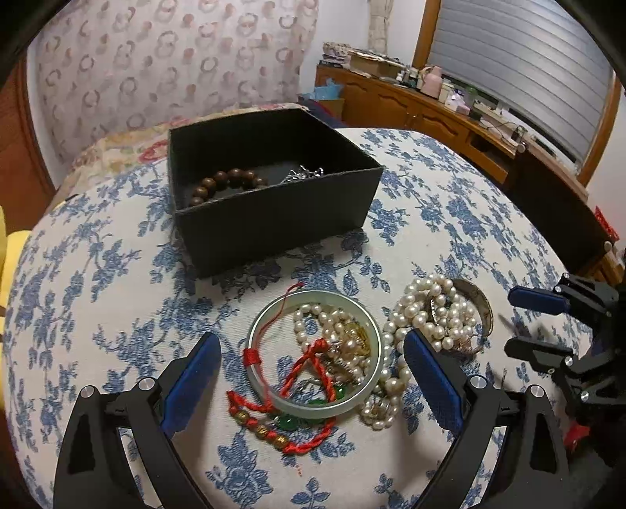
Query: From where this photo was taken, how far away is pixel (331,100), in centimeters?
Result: 151.6 centimetres
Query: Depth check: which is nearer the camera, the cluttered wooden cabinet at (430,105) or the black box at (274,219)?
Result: the black box
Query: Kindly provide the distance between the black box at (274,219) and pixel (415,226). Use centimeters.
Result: 13.4 centimetres
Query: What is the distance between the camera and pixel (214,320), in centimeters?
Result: 12.8 centimetres
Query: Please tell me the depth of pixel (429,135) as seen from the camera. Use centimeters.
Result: 114.3 centimetres
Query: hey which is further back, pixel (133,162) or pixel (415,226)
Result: pixel (133,162)
